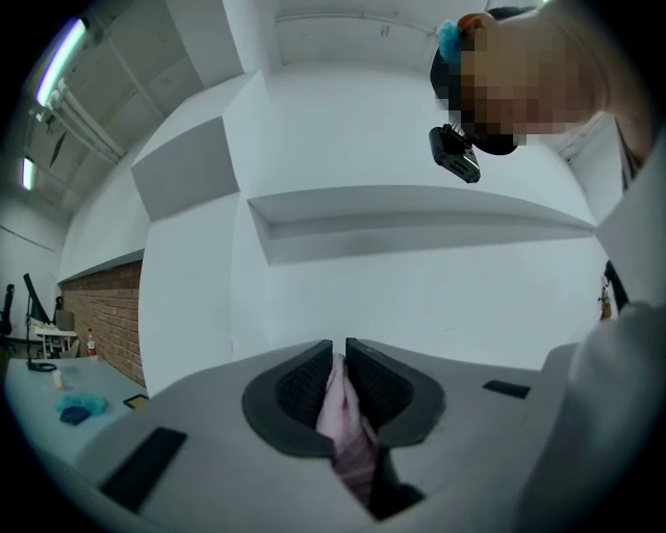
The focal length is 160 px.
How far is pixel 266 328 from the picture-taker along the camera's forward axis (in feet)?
1.36

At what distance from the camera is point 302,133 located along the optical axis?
438 mm

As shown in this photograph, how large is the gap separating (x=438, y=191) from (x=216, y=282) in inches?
25.37

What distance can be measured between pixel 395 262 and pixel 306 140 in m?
0.49

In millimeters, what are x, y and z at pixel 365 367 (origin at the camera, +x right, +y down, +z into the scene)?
(18, 60, 79)

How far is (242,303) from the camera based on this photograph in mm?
320

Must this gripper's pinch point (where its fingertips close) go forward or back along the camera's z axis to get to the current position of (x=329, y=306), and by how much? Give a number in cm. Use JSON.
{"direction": "forward", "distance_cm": 34.8}

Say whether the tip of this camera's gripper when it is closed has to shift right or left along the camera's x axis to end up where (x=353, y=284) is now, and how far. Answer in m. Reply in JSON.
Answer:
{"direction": "right", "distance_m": 0.050}

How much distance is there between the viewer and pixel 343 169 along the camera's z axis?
0.39 m

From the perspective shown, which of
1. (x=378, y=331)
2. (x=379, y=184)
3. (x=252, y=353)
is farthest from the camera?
(x=378, y=331)

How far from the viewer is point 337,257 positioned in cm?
49.4

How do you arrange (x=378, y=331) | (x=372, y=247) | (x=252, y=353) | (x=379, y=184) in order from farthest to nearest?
1. (x=372, y=247)
2. (x=378, y=331)
3. (x=379, y=184)
4. (x=252, y=353)

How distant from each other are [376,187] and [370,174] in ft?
0.13

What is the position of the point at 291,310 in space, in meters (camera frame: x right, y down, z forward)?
(-0.128, 0.145, 0.455)

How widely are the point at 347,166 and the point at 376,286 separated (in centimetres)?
36.3

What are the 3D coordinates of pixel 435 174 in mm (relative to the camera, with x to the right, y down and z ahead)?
(311, -272, 397)

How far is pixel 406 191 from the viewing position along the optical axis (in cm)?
41.3

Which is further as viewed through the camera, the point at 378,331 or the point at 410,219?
the point at 410,219

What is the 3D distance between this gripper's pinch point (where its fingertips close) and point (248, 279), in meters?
0.33

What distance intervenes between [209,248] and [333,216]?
0.38m

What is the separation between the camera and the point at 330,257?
0.49 m

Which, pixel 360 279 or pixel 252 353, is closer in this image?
pixel 252 353

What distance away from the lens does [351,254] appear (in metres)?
0.50

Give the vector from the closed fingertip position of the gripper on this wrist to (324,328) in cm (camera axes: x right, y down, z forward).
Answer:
(-3.8, 14.0, 33.2)

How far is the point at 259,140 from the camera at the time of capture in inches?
17.01

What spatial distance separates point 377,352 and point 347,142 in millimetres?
552
